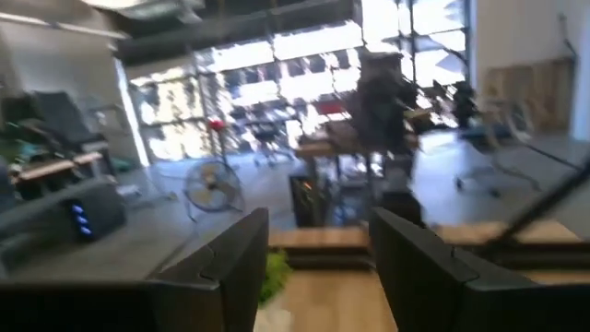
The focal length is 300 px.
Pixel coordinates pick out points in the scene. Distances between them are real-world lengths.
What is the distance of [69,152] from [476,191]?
4.08 m

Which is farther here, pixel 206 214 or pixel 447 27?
pixel 447 27

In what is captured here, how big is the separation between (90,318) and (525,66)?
4653 mm

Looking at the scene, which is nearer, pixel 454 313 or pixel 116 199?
pixel 454 313

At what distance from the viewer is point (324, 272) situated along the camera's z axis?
632 millimetres

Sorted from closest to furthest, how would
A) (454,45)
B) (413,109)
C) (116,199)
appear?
(413,109), (116,199), (454,45)

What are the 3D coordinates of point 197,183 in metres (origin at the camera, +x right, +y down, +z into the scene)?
(-1.048, 0.151, 3.153)

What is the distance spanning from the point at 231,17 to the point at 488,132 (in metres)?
3.63

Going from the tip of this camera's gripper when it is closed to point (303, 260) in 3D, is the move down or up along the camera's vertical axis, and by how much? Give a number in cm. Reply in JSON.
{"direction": "down", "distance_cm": 18.6}

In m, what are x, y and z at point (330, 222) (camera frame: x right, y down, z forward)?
(0.269, 0.431, 2.390)

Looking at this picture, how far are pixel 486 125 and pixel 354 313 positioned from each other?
2.62 metres

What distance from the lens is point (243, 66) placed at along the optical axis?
445.1 cm

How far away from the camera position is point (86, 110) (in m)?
3.53

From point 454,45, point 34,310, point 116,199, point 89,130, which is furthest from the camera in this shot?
point 454,45

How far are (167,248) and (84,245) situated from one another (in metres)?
0.99

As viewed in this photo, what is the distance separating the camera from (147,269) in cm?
233.0

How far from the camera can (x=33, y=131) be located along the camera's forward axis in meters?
2.98

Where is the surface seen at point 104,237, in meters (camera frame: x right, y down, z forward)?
(-1.969, 0.703, 3.030)

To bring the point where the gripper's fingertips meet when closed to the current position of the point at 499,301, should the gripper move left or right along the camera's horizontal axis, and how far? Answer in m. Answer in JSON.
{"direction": "right", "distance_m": 0.023}

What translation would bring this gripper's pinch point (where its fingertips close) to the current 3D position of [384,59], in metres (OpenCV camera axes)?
(0.139, -0.204, 0.395)

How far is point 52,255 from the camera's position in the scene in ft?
9.14

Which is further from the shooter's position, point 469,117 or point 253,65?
point 253,65

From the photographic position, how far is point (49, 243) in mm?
3077

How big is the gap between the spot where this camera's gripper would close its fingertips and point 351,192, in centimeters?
267.8

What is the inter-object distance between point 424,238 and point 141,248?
3070 millimetres

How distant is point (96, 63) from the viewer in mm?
4375

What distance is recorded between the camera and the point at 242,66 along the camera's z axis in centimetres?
445.5
